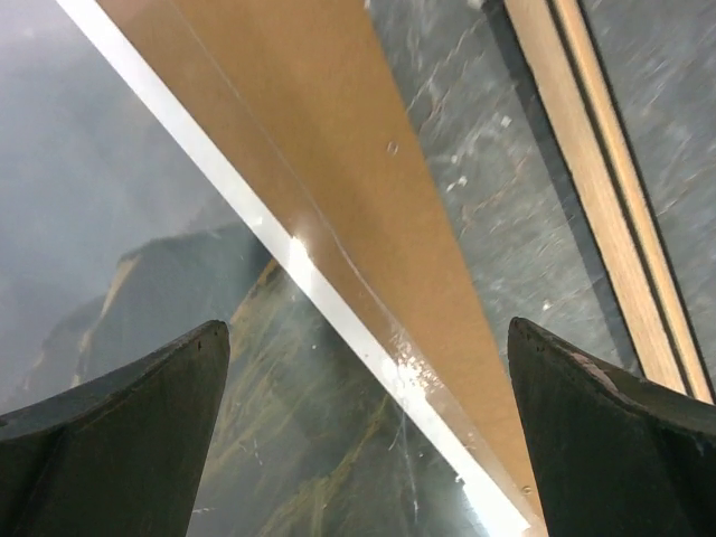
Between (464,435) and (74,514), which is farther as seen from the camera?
(464,435)

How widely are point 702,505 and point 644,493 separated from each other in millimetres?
14

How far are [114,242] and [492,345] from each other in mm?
183

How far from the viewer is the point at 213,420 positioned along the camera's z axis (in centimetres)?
13.5

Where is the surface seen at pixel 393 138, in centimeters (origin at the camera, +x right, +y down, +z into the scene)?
(1.5, -5.6, 20.9)

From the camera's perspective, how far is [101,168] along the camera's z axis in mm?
212

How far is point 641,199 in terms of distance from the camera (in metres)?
0.218

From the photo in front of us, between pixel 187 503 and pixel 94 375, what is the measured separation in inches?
5.84

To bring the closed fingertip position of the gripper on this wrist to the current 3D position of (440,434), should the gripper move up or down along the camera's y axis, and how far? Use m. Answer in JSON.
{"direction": "down", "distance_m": 0.066}

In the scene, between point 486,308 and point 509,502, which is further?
point 509,502

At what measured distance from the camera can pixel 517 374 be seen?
5.44 inches

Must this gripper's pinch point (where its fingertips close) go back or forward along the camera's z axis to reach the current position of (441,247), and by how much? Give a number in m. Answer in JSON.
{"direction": "forward", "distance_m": 0.073}

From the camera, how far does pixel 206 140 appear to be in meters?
0.209

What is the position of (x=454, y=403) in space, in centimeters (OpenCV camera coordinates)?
(4.9, 6.8, 24.3)

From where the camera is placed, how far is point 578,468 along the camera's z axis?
9.7 cm

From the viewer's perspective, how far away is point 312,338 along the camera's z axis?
233 mm

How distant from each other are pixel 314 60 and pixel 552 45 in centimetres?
10.0

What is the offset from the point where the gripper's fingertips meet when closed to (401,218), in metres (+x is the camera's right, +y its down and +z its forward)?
(0.017, -0.042, 0.069)

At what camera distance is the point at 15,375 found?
0.236 meters

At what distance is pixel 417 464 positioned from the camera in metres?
0.252

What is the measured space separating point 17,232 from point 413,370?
192 millimetres

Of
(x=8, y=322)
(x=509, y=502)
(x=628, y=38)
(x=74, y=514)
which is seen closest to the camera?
(x=74, y=514)

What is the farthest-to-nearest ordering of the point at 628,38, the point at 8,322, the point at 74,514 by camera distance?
the point at 8,322 → the point at 628,38 → the point at 74,514

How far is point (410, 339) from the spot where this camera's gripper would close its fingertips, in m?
0.089

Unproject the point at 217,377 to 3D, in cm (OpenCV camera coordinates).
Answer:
(-4.0, 3.1, 13.8)

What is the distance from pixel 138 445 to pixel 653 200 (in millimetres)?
230

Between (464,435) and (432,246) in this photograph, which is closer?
(432,246)
